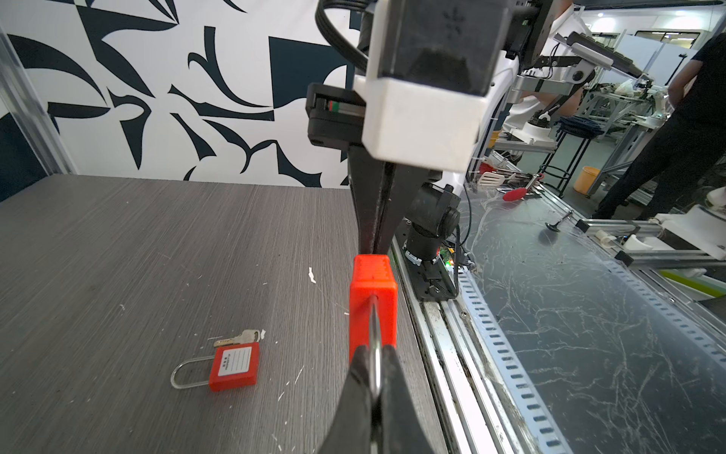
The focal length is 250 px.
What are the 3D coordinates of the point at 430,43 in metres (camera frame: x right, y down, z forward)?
(0.014, -0.040, 0.062)

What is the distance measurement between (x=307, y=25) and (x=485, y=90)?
0.59m

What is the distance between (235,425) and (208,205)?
1.336 ft

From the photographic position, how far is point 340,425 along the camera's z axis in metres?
0.06

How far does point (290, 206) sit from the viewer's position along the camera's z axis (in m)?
0.57

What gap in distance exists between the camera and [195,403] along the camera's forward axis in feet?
0.88

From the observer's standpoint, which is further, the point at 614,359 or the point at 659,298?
the point at 659,298

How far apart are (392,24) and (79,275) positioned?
0.54m

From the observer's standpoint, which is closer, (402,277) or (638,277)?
(402,277)

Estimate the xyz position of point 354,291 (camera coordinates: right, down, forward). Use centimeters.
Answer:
(-0.8, 2.9, 10.5)

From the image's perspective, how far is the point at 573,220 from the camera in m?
0.68

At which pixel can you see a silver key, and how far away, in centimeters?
(239, 338), 32.5 centimeters

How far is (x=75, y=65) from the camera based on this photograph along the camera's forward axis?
1.646 feet

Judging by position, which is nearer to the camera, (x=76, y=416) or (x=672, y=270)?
(x=76, y=416)

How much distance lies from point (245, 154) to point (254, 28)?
261 millimetres

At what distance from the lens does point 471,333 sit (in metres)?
0.38

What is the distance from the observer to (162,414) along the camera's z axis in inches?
10.10

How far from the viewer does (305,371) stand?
0.31 metres
